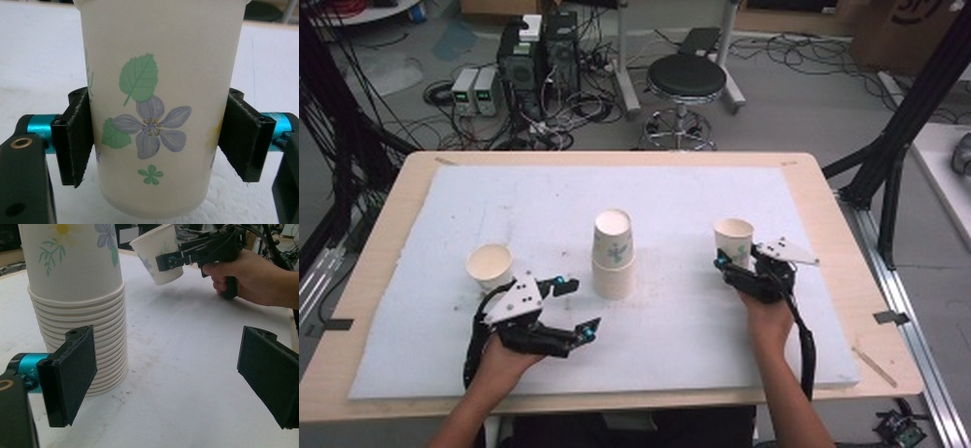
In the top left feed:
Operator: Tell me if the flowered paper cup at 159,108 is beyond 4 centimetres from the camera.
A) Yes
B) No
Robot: A
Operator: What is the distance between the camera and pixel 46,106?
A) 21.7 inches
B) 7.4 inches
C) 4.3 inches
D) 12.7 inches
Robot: B
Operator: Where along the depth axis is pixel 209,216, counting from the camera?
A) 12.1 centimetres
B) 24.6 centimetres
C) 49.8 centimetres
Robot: A
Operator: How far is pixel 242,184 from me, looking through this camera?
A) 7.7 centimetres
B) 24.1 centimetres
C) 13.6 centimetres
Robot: C
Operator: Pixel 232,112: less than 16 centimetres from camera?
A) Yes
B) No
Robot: A
